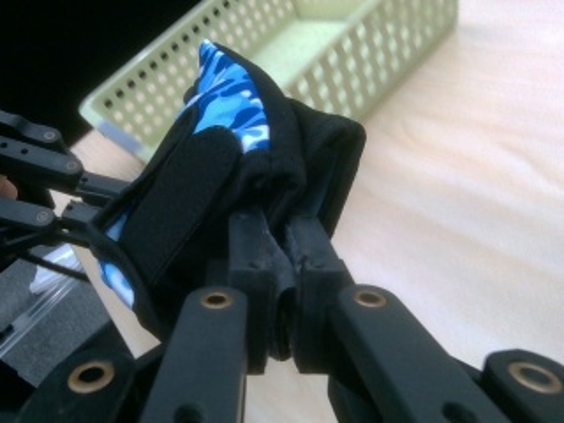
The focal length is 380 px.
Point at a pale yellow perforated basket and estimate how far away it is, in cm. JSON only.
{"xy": [337, 48], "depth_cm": 24.8}
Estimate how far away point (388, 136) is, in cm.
28.2
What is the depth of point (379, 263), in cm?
22.5
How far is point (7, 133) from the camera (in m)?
0.190
